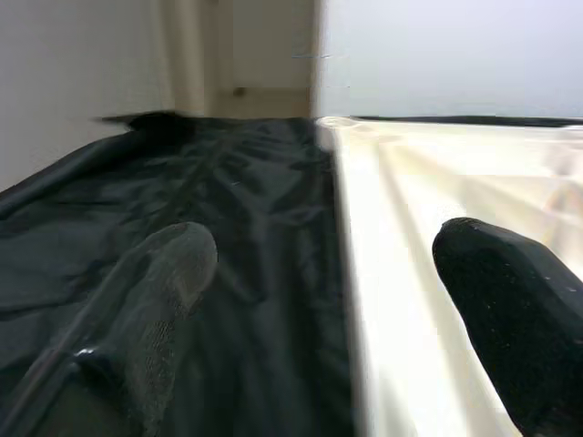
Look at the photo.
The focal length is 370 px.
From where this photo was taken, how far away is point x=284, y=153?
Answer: 39.6 cm
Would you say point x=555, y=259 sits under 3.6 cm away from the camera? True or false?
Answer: False
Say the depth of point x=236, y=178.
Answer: 34.5 cm
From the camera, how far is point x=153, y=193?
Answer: 32.1 cm
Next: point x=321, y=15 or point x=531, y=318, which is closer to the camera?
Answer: Point x=531, y=318
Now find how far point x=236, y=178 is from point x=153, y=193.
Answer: 7.5 cm
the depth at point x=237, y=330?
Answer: 19.2 cm
